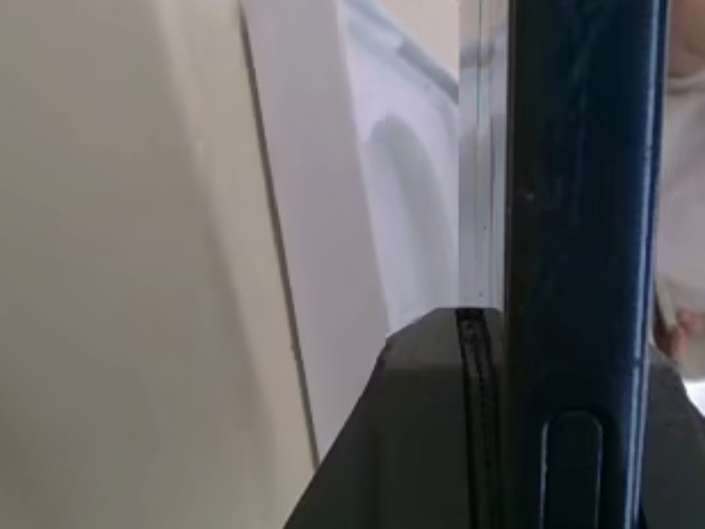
Q: depth from camera for the phone at column 592, row 46
A: Roughly 6 cm from the viewpoint.
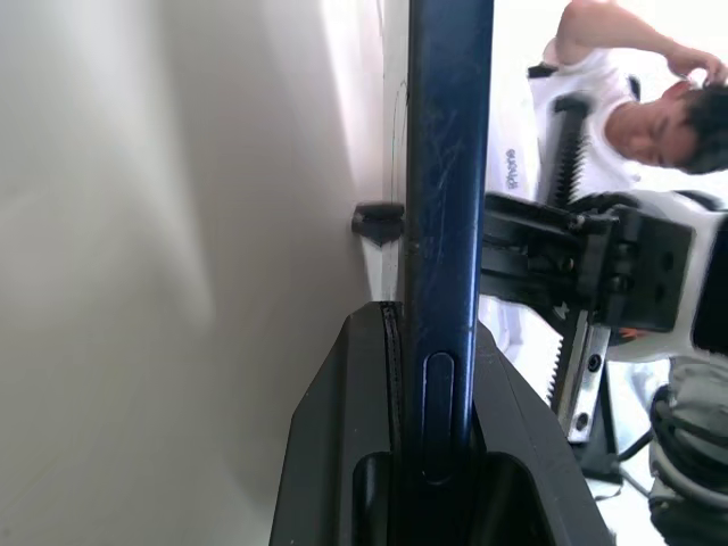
Q: depth from camera for pixel column 581, row 374
A: Roughly 14 cm from the viewpoint.
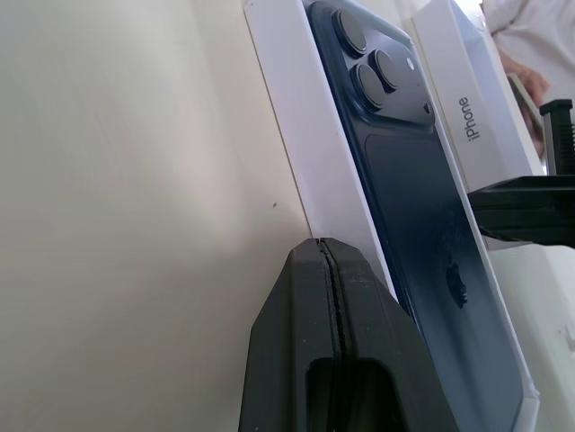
Q: depth from camera for the white box at column 286, row 126
A: Roughly 11 cm from the viewpoint.
